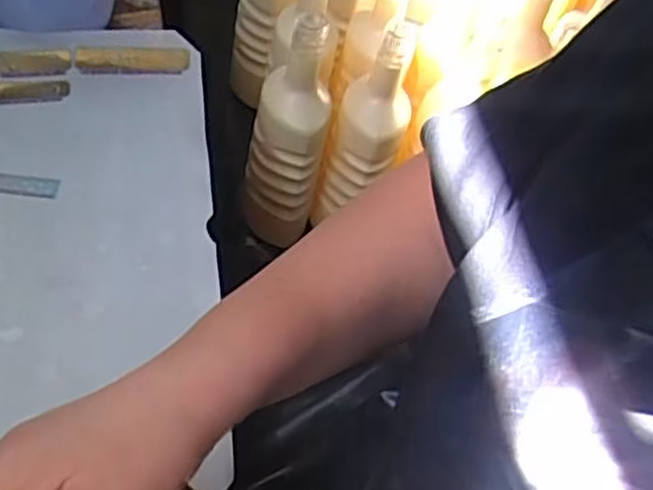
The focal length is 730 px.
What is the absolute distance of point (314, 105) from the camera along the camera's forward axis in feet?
2.32

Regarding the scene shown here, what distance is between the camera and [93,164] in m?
0.53

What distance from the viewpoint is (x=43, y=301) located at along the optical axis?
450mm

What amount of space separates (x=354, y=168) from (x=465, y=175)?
382 mm

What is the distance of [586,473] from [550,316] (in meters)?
0.05

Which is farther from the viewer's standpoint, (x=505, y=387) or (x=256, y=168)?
(x=256, y=168)

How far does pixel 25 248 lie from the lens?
1.547ft

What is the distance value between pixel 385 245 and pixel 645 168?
0.13 meters

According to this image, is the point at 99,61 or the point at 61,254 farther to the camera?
the point at 99,61

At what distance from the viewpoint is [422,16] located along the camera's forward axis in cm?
87.7

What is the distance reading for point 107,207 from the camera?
51.0 cm

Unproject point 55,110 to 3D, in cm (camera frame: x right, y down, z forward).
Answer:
(-21.2, -10.5, 55.8)

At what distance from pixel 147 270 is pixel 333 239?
168 mm

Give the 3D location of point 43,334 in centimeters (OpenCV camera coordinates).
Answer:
(-17.7, 5.6, 43.4)

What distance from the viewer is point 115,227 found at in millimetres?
499

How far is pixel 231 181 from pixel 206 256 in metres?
0.68

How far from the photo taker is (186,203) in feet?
1.70

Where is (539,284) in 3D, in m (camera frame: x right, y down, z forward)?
(0.075, 0.015, 0.276)

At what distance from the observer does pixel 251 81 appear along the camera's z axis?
94.2 centimetres

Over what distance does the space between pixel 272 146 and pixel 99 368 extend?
13.57 inches

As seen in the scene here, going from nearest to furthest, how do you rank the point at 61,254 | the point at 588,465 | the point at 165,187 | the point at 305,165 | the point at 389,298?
the point at 588,465 → the point at 389,298 → the point at 61,254 → the point at 165,187 → the point at 305,165

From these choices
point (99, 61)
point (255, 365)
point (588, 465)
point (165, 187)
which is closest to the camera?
point (588, 465)

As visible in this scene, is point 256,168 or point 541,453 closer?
point 541,453
